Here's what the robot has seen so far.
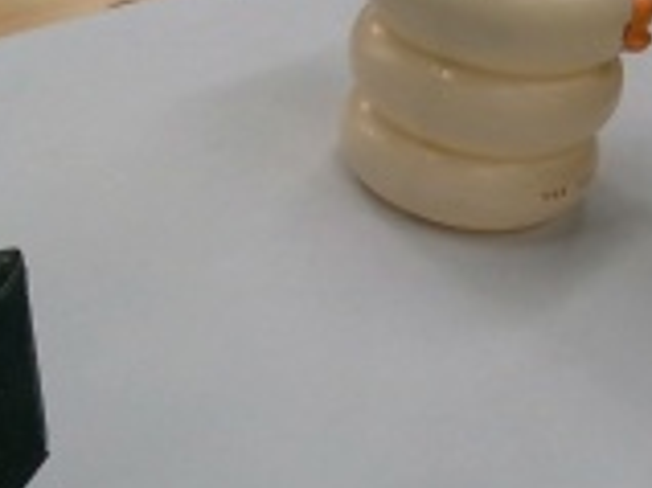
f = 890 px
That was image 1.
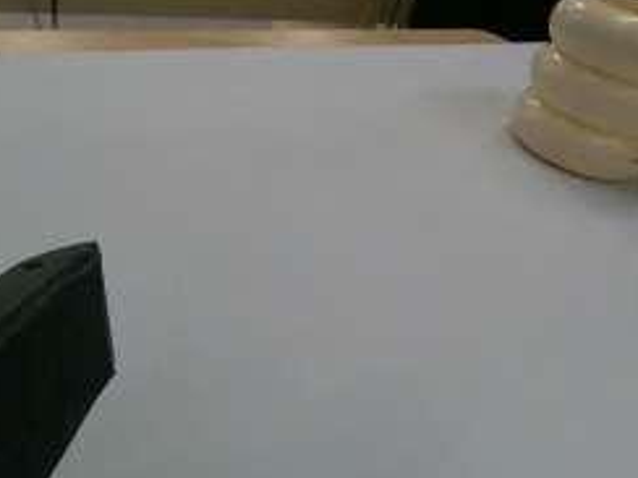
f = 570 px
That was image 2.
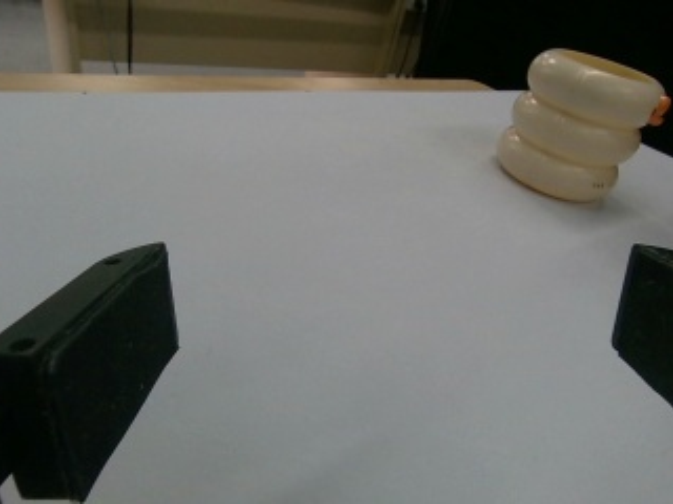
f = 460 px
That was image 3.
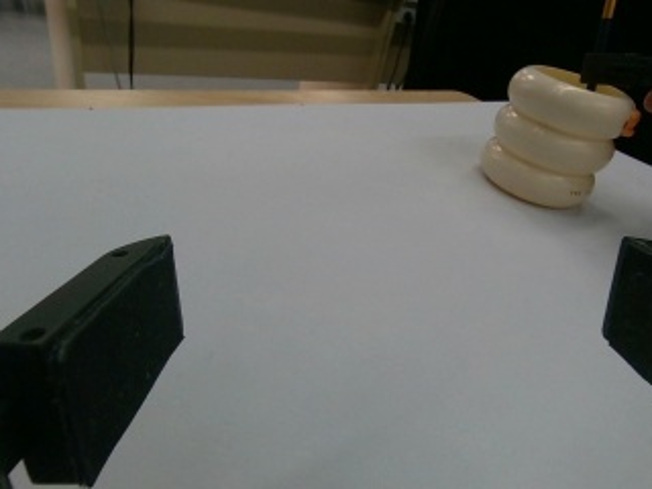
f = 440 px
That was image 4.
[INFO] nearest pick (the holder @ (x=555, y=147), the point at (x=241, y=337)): The point at (x=241, y=337).
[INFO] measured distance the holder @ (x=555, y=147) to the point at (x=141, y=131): 32.1 centimeters.
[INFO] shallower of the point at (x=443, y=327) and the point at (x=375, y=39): The point at (x=443, y=327).
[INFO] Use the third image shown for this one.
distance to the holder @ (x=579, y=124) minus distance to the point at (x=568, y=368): 11.9 centimeters.
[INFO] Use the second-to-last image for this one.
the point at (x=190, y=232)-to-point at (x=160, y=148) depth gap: 6.5 centimeters.
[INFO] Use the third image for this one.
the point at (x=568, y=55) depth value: 36.8 centimeters.
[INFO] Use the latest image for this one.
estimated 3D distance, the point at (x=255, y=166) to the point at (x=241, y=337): 16.8 centimeters.
